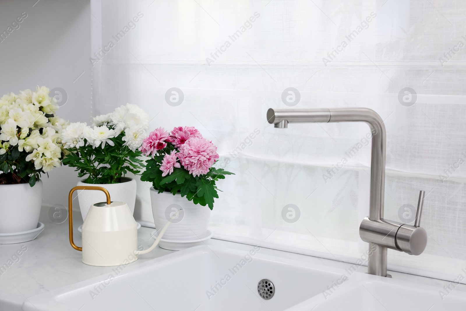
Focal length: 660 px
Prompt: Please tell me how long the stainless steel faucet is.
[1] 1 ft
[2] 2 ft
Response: [1] 1 ft

